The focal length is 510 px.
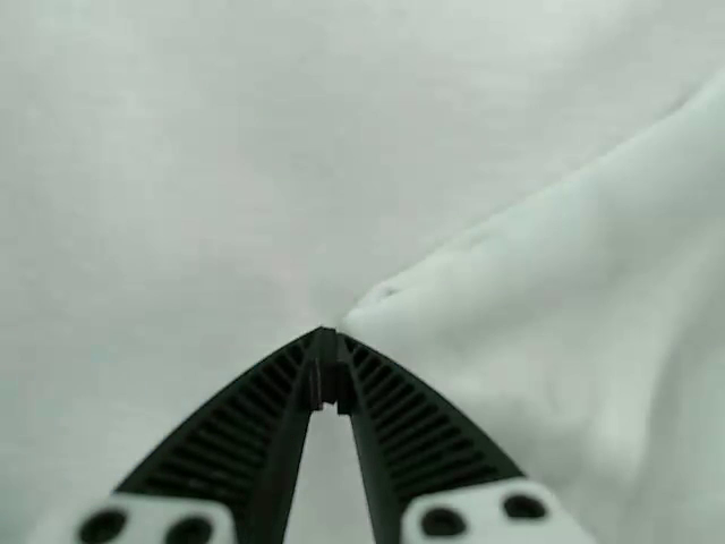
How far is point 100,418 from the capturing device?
0.170 metres

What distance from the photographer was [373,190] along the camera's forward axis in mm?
150

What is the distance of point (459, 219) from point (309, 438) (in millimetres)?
86

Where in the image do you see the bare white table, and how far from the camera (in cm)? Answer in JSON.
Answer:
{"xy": [170, 136], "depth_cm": 14.8}

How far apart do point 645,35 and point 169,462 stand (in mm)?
154

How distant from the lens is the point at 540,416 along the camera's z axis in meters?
0.161

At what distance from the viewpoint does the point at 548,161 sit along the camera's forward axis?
0.481ft

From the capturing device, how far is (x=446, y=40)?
140mm

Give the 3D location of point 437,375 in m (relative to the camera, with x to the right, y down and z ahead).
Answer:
(0.023, 0.033, 0.158)

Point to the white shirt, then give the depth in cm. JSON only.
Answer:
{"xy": [544, 317], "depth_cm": 15.5}

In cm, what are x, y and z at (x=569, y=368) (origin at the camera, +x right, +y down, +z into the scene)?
(6.4, 3.1, 15.9)

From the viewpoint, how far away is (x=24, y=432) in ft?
0.564

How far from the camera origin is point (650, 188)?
146 millimetres

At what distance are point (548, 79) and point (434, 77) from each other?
0.031m

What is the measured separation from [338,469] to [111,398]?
0.078 metres

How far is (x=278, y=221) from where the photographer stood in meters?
0.153
